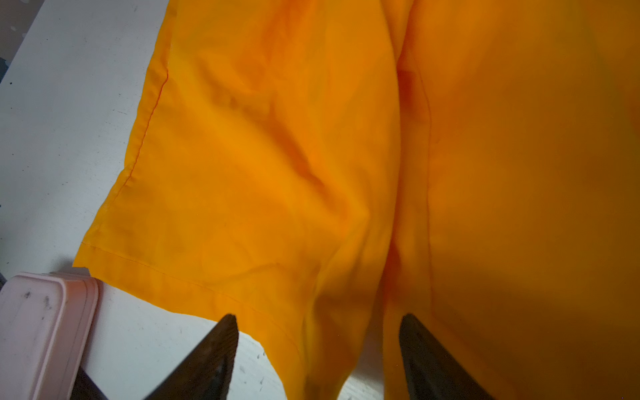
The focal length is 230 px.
> Which way along the image's horizontal axis does the rigid pink tray at pixel [52, 318] need to go to meet the orange cloth at pixel [281, 96]? Pick left or right.
(1) right (2) left
1
> To head to the orange cloth at pixel [281, 96], should the rigid pink tray at pixel [52, 318] move down or up in the image?
(1) up (2) down
1
